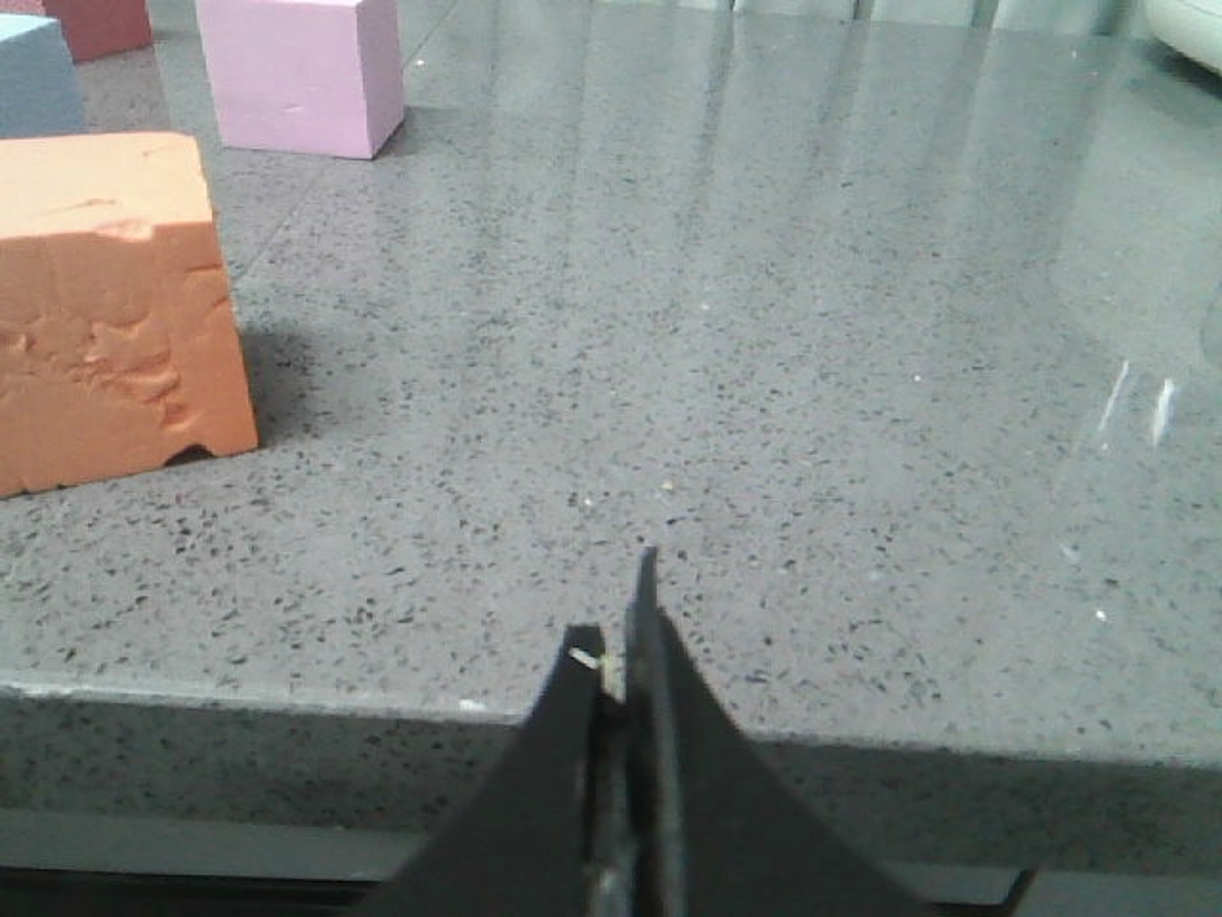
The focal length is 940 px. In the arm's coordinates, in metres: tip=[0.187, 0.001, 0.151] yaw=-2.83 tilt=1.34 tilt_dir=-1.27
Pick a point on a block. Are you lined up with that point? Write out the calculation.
Block: pixel (121, 354)
Going straight down, the gripper lands at: (619, 906)
Gap right in the image ~ -0.106 m
Gap up in the image ~ 0.098 m
Image right, in the arm's axes = (cos(yaw), sin(yaw)) = (cos(-2.83), sin(-2.83)) = (-0.952, -0.307)
Image up, in the arm's axes = (-sin(yaw), cos(yaw)) = (0.307, -0.952)
Move = gap right * image right + gap up * image up = -0.106 * (-0.952, -0.307) + 0.098 * (0.307, -0.952) = (0.131, -0.061) m
Target = tip + move = (0.187, 0.001) + (0.131, -0.061) = (0.318, -0.060) m
Length of the move = sqrt(0.131**2 + (-0.061)**2) = 0.145 m
Lined up (within 0.02 m)? 0.145 >= 0.02, so no
